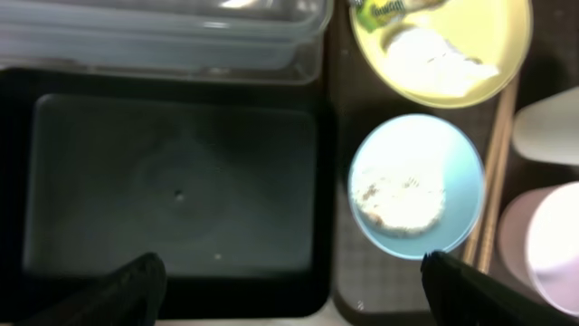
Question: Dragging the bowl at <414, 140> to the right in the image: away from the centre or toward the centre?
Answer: away from the centre

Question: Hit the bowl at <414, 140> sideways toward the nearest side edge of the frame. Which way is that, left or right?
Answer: right

